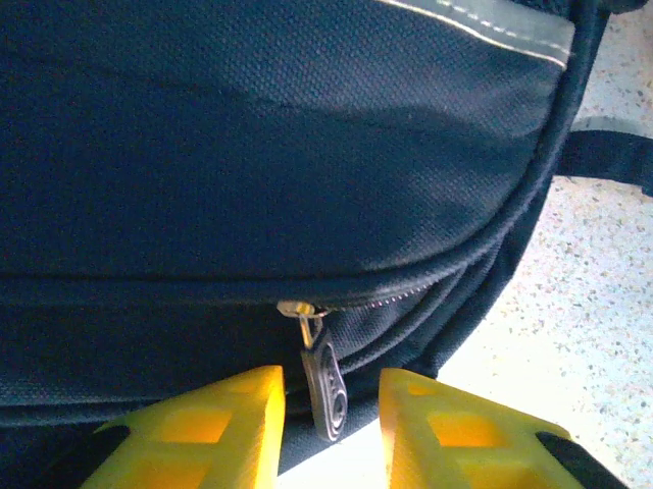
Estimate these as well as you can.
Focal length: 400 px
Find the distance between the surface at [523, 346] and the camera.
201 mm

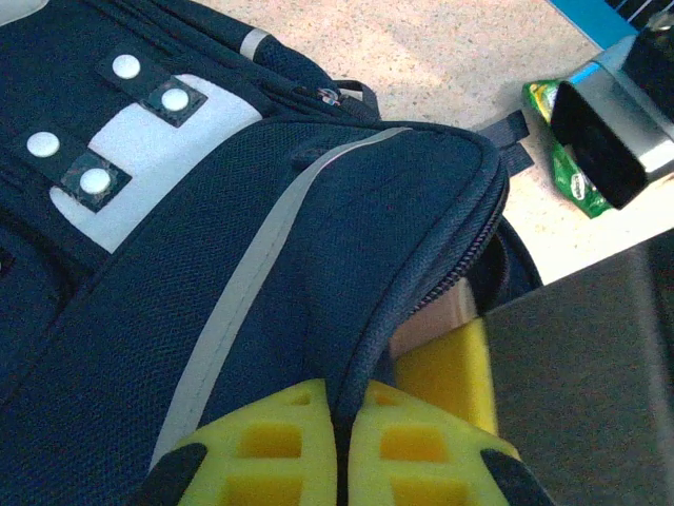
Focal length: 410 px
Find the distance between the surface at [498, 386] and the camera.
93 mm

